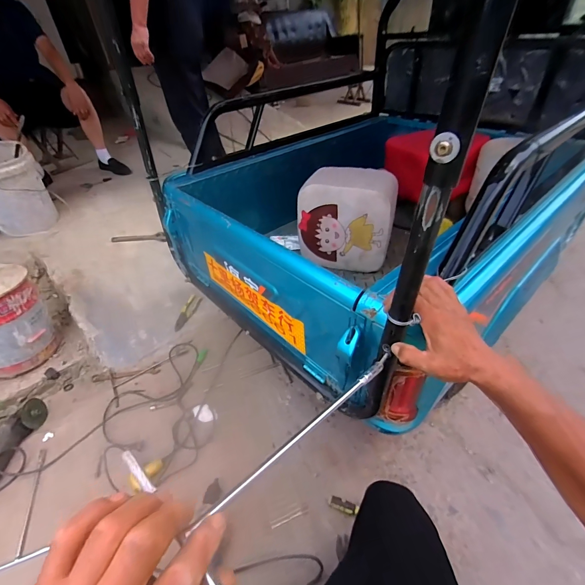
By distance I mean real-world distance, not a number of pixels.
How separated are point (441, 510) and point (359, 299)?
2.289ft

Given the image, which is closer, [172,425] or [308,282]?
[308,282]

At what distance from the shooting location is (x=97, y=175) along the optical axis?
2315 millimetres

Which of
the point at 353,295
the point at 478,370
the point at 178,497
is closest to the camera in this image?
the point at 478,370

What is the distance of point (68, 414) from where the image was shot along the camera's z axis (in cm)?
110.9

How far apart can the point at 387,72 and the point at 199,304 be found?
4.250ft

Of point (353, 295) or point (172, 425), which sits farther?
point (172, 425)

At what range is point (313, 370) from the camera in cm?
70.7

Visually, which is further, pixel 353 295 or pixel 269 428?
pixel 269 428

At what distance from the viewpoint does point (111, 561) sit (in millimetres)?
190

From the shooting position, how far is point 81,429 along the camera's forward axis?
1061 millimetres

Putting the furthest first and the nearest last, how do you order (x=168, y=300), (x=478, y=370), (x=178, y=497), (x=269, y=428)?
1. (x=168, y=300)
2. (x=269, y=428)
3. (x=178, y=497)
4. (x=478, y=370)

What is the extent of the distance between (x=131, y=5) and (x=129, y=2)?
0.132 ft

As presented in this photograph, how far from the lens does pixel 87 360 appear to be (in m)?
1.310

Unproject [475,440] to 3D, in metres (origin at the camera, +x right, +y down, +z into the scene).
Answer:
(0.551, 0.445, 0.959)

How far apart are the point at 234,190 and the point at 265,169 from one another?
0.145 m

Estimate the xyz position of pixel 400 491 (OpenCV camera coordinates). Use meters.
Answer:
(0.224, 0.414, 0.662)

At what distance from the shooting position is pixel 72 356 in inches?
52.05

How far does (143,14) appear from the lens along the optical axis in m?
1.409

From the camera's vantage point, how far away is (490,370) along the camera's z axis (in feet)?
1.265

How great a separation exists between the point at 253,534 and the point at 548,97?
1.534 metres

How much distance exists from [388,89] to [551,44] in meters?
0.584

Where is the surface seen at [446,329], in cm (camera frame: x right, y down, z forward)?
(19.3, 4.6, 39.8)
